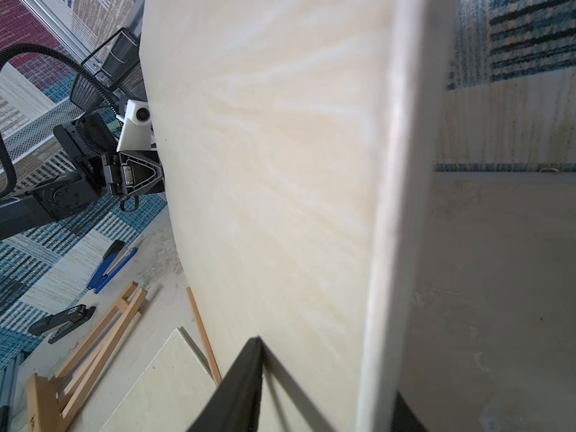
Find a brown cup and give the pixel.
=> There isn't a brown cup in this view.
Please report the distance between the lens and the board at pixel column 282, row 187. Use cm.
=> 6 centimeters
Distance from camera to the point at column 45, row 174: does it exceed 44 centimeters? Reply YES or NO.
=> YES
